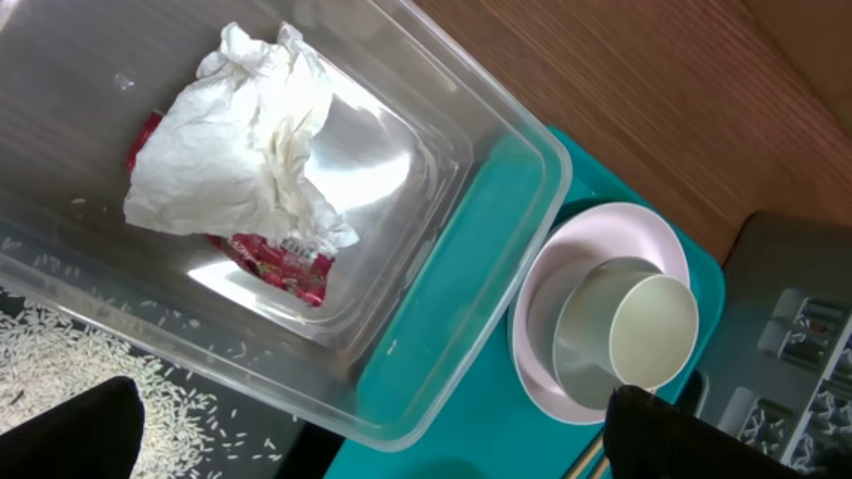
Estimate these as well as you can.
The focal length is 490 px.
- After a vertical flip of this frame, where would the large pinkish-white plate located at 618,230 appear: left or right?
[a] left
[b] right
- [b]
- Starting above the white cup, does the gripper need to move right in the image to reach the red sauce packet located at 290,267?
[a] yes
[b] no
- [b]
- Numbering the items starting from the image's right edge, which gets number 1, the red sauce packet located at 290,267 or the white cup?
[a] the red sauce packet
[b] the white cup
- [b]
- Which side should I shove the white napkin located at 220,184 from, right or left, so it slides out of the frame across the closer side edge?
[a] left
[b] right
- [b]
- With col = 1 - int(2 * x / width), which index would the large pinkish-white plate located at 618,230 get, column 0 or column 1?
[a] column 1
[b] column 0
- [b]
